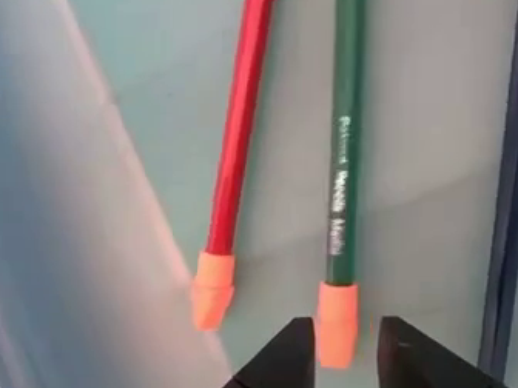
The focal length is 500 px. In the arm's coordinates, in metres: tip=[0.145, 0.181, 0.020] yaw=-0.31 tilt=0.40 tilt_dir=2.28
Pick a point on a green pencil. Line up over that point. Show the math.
Green pencil: pixel (338, 288)
Spot straight below the gripper: (375, 316)
Offset right in the image ≈ -0.009 m
Offset up in the image ≈ 0.008 m
Image right, in the arm's axes = (cos(yaw), sin(yaw)) = (cos(-0.31), sin(-0.31)) = (0.952, -0.305)
Image up, in the arm's axes = (-sin(yaw), cos(yaw)) = (0.305, 0.952)
Move = offset right × image right + offset up × image up = -0.009 × (0.952, -0.305) + 0.008 × (0.305, 0.952) = (-0.006, 0.010) m
New position = tip + move = (0.145, 0.181) + (-0.006, 0.010) = (0.139, 0.191) m
Distance to move = √((-0.006)² + 0.010²) = 0.012 m
Already lined up (within 0.02 m)? 0.012 < 0.02, so yes
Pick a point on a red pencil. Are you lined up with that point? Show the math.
Red pencil: pixel (211, 293)
Spot straight below the gripper: (375, 316)
Offset right in the image ≈ -0.047 m
Offset up in the image ≈ 0.005 m
Image right, in the arm's axes = (cos(yaw), sin(yaw)) = (cos(-0.31), sin(-0.31)) = (0.952, -0.305)
Image up, in the arm's axes = (-sin(yaw), cos(yaw)) = (0.305, 0.952)
Move = offset right × image right + offset up × image up = -0.047 × (0.952, -0.305) + 0.005 × (0.305, 0.952) = (-0.043, 0.019) m
New position = tip + move = (0.145, 0.181) + (-0.043, 0.019) = (0.102, 0.200) m
Distance to move = √((-0.043)² + 0.019²) = 0.047 m
Lined up (within 0.02 m)? 0.047 ≥ 0.02, so no
